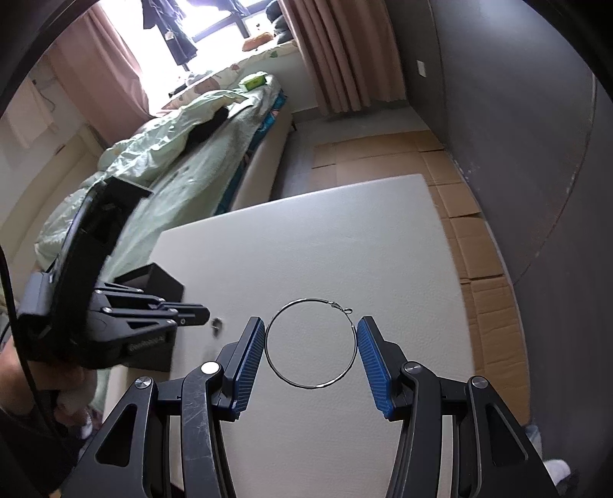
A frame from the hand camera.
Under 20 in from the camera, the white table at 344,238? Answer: Yes.
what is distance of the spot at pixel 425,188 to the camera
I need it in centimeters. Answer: 23.0 cm.
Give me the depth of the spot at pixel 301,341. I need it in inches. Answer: 7.4 in.
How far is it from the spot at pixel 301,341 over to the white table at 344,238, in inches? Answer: 4.3 in.
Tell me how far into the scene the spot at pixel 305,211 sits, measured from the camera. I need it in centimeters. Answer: 27.3 cm.
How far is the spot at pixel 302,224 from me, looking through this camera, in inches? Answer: 10.4 in.
